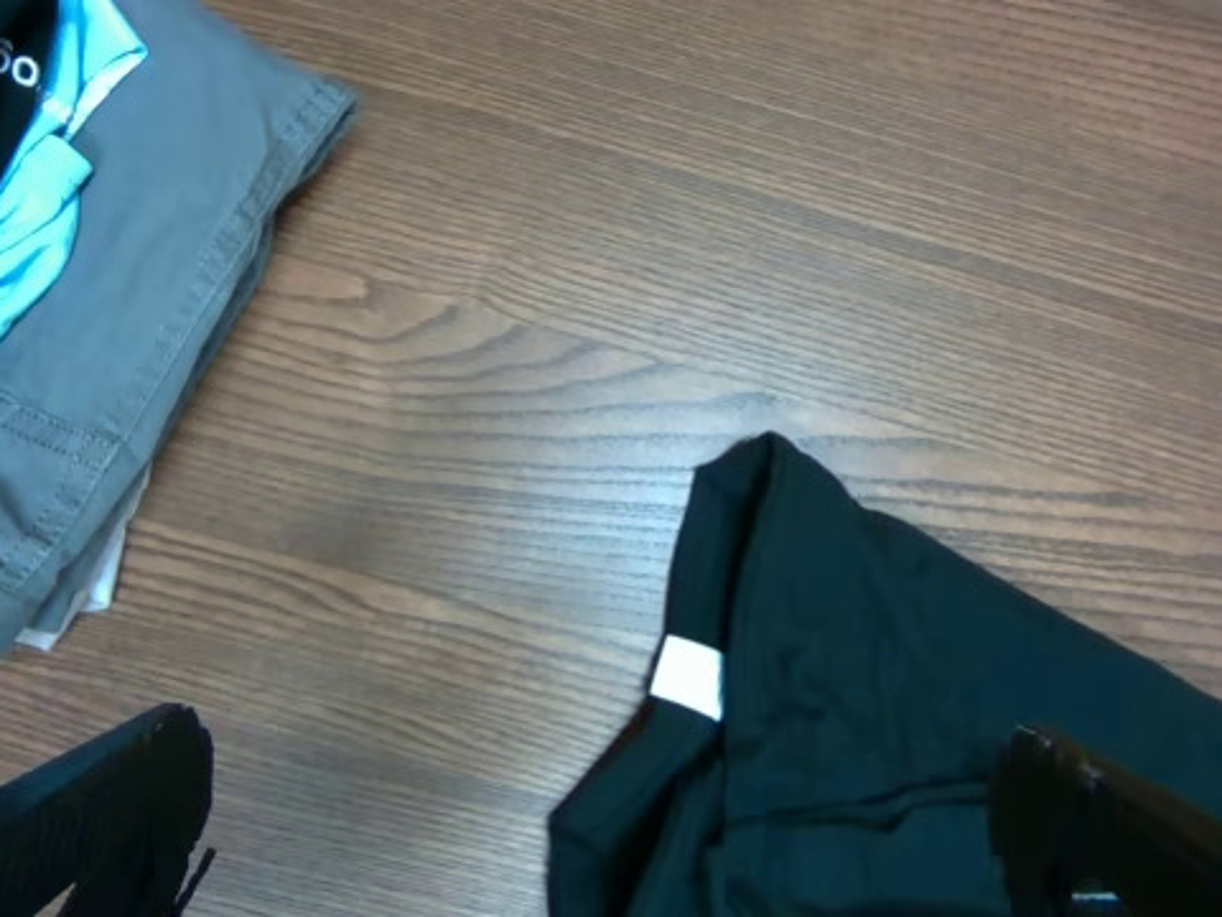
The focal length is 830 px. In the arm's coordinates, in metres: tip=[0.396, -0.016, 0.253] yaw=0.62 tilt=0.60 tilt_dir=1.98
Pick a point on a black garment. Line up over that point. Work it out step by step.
Black garment: pixel (798, 806)
Spot straight below the gripper: (518, 618)
Gap right in the image ≈ 0.121 m
Gap up in the image ≈ -0.079 m
Image right, in the arm's axes = (cos(yaw), sin(yaw)) = (cos(0.62), sin(0.62)) = (0.814, 0.581)
Image up, in the arm's axes = (-sin(yaw), cos(yaw)) = (-0.581, 0.814)
Move = gap right · image right + gap up · image up = 0.121 · (0.814, 0.581) + (-0.079) · (-0.581, 0.814) = (0.144, 0.006) m
Target = tip + move = (0.396, -0.016) + (0.144, 0.006) = (0.540, -0.010) m
Length of the move = √(0.144² + 0.006²) = 0.144 m
Lined up already (within 0.02 m)? 0.144 ≥ 0.02, so no
